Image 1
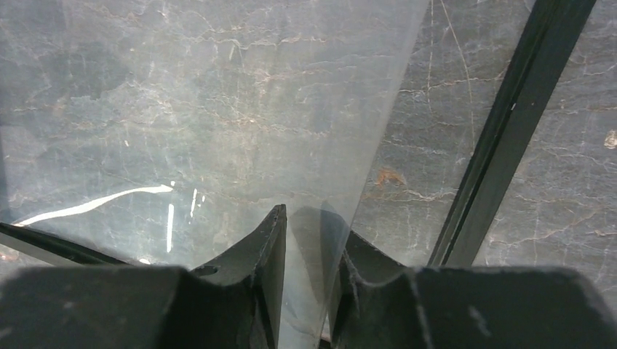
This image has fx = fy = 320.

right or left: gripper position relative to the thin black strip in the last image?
Left.

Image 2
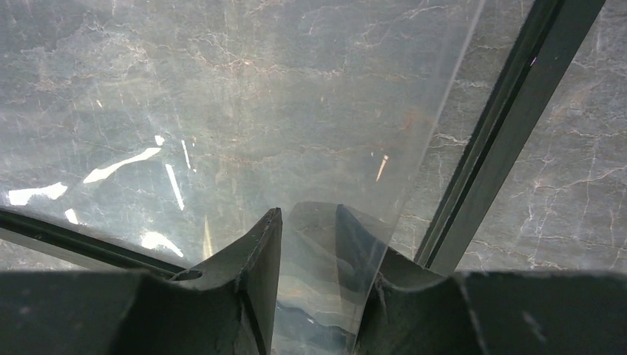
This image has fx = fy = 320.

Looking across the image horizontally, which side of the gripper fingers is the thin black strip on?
Right.

